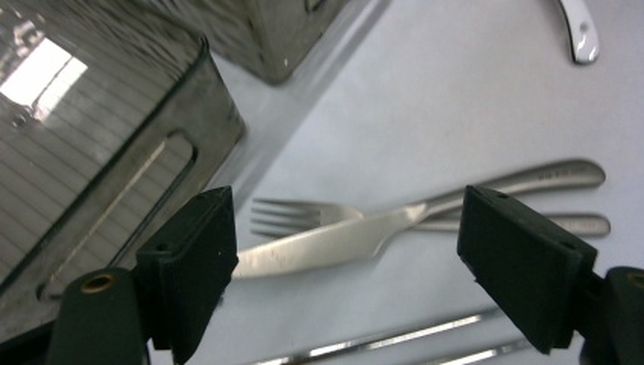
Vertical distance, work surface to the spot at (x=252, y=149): 0.0 cm
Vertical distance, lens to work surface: 18.5 cm
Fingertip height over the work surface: 7.4 cm
